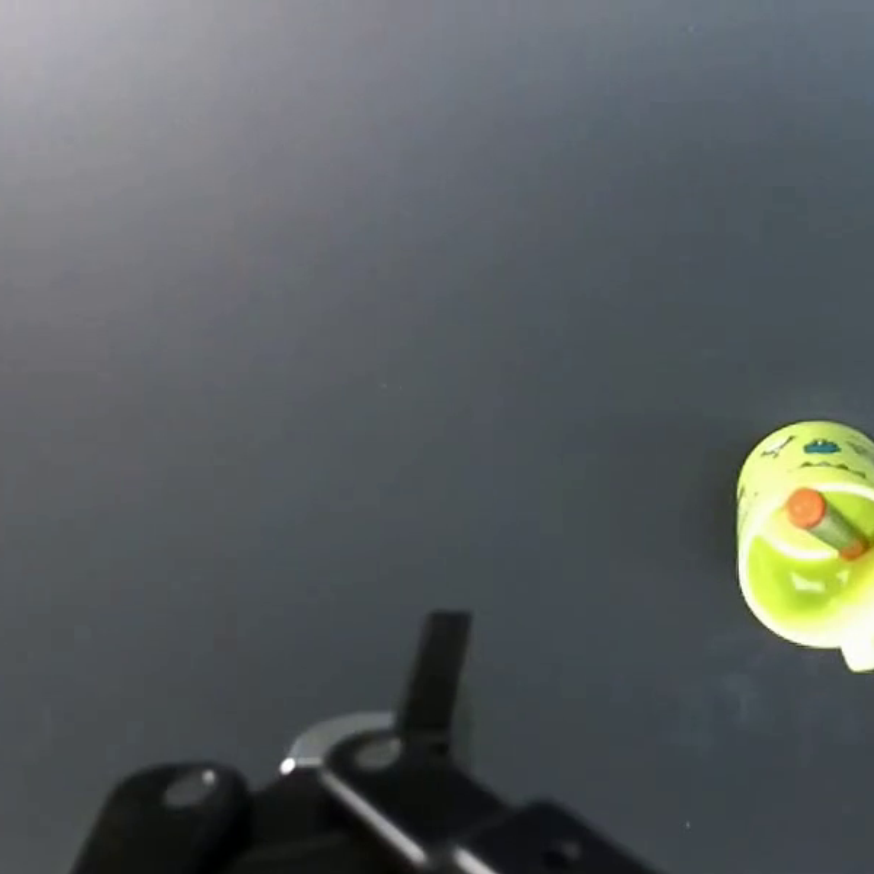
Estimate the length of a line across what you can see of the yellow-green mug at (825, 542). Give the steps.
Real size ≈ 11.1 cm
Opposite edges: (781, 636), (872, 443)
Size in pixels = √((872 - 781)² + (636 - 443)²) = 213 px
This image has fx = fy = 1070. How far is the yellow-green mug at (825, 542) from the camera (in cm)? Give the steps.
Distance from the camera = focal length · real size / size in pixels = 1070 · 11.1 / 213 = 55.8 cm
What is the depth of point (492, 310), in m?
0.574
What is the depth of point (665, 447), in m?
0.595
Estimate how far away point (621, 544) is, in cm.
62.3
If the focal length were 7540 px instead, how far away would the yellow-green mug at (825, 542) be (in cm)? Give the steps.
Distance from the camera = focal length · real size / size in pixels = 7540 · 11.1 / 213 = 392.9 cm
